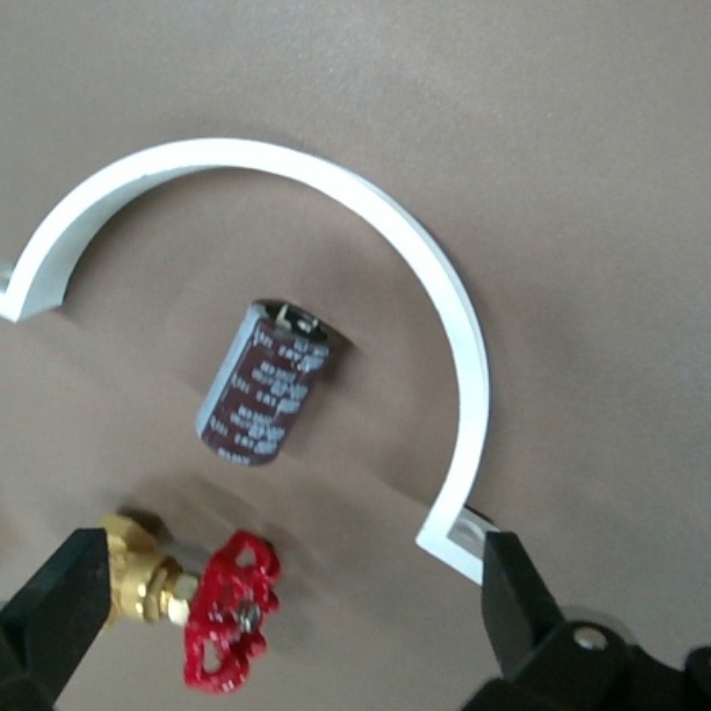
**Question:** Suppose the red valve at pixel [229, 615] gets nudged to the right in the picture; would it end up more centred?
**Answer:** Yes

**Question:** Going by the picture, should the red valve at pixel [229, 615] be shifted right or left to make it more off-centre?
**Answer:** Left

